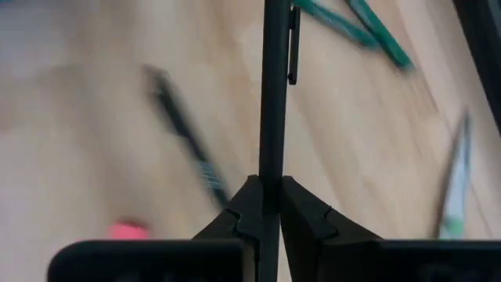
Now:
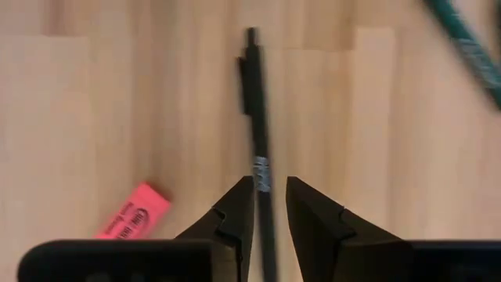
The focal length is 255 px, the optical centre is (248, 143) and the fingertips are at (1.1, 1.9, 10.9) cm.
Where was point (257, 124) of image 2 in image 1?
[192, 141]
